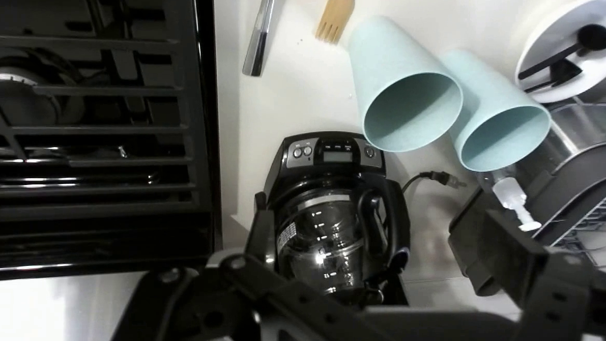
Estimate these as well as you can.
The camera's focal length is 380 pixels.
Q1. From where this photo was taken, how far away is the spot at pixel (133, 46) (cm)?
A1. 35.1 centimeters.

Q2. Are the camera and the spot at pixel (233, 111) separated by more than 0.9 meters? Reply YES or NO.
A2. NO.

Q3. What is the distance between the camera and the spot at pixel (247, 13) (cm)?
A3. 37.7 centimeters.

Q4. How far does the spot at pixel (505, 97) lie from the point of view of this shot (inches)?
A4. 14.1 inches.

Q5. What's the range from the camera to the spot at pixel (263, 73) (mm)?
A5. 429 millimeters.

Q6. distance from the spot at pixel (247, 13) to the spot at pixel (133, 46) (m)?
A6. 0.111 meters.

